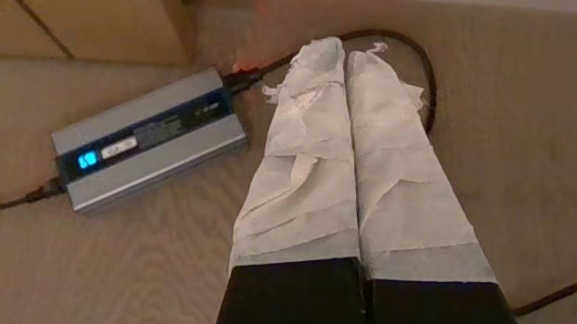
the grey charger box @ (177, 127) grasp width ... 103 millimetres
the grey charger box @ (177, 127) len ... 209 millimetres
